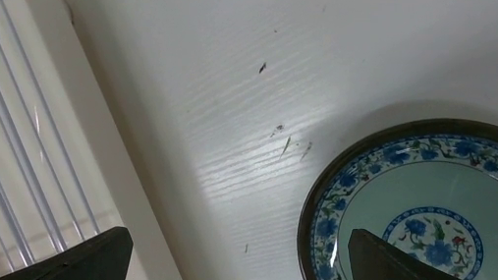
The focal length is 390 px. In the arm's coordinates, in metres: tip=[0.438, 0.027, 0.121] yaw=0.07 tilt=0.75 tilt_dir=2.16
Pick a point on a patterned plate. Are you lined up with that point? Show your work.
Patterned plate: at (462, 194)
Spot straight below the gripper: (305, 190)
Error right in the picture ≈ 0.082 m
Error up in the picture ≈ 0.002 m
Picture right, in the arm's axes = (cos(yaw), sin(yaw)) = (cos(0.07), sin(0.07)) = (0.998, 0.070)
Picture up, in the arm's axes = (-sin(yaw), cos(yaw)) = (-0.070, 0.998)
Move = error right × picture right + error up × picture up = 0.082 × (0.998, 0.070) + 0.002 × (-0.070, 0.998) = (0.082, 0.008) m
New position = tip + move = (0.438, 0.027) + (0.082, 0.008) = (0.520, 0.035) m
Distance to move = √(0.082² + 0.008²) = 0.082 m
Lined up (within 0.02 m)? 0.082 ≥ 0.02, so no
